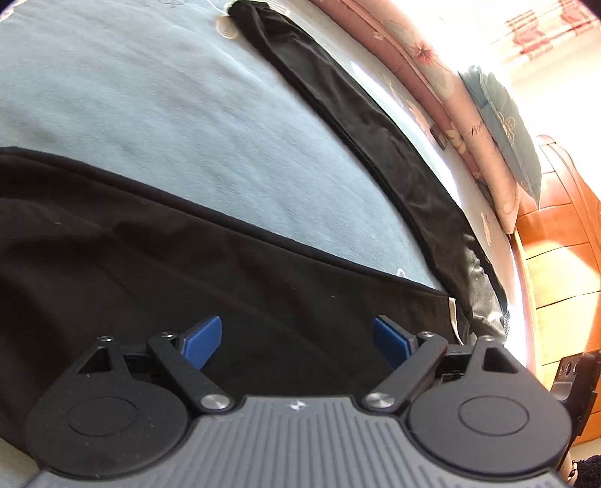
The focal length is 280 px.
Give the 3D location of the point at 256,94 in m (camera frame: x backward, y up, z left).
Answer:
(-0.257, 0.166, 0.042)

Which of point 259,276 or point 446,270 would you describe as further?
point 446,270

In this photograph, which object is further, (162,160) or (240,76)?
(240,76)

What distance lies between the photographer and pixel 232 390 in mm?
154

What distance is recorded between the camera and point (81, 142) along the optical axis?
5.32 inches

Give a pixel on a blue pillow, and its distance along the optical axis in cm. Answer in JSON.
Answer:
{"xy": [506, 127], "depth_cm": 69.5}

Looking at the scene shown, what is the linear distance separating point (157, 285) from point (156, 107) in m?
0.14

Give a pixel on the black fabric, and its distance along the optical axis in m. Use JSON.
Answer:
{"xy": [150, 270], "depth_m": 0.146}

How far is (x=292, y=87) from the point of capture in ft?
1.00

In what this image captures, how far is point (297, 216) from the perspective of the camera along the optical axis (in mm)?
235

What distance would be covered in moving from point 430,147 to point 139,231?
69.2cm

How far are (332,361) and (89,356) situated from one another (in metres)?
0.17

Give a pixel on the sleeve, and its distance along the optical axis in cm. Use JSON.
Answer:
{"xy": [357, 124], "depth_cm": 36.7}

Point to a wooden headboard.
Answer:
(564, 255)

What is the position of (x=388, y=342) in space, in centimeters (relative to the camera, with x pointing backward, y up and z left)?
(-12.0, -4.1, -4.2)

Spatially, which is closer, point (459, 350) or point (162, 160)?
point (459, 350)

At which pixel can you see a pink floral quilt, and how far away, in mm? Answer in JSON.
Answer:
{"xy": [443, 98], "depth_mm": 710}

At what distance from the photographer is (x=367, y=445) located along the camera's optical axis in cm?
4.5

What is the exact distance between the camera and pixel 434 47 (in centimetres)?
59.5

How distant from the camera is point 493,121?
0.71 metres

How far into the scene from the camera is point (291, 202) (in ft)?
0.77

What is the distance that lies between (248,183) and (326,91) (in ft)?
0.74
